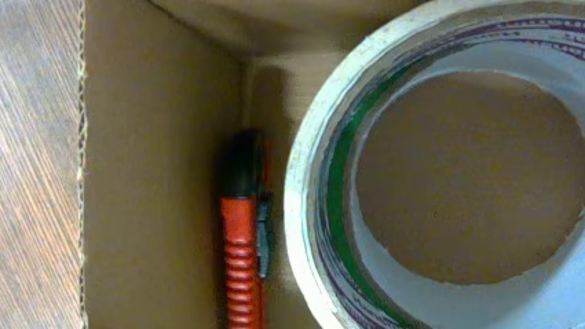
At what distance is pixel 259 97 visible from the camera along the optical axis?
17.4 cm

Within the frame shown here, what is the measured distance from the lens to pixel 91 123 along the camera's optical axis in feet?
0.32

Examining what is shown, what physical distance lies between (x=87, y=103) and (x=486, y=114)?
13.2 centimetres

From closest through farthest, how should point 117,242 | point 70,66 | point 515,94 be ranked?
point 117,242
point 515,94
point 70,66

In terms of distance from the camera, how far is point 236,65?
170 mm

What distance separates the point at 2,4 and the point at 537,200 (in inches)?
9.27

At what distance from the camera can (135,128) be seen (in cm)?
11.3

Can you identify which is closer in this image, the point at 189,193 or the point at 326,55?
the point at 189,193

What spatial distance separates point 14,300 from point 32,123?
0.286 feet

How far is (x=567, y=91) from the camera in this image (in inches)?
5.97

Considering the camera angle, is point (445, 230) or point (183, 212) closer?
point (183, 212)

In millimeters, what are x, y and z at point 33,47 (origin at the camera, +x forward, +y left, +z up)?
(193, 116, 53)

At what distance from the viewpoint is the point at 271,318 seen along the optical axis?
0.18m

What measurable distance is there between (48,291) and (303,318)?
12.1 cm

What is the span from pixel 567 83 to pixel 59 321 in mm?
224

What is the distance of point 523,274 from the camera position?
6.37 inches

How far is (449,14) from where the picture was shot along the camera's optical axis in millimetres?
101

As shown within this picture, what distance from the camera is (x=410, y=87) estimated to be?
0.17 m

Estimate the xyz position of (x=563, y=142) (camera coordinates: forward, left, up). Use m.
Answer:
(0.160, -0.092, 0.007)

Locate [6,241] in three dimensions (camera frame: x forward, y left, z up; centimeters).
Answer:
(20.1, 13.8, -3.7)

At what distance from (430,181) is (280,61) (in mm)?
71

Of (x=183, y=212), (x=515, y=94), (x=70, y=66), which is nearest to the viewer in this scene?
(x=183, y=212)
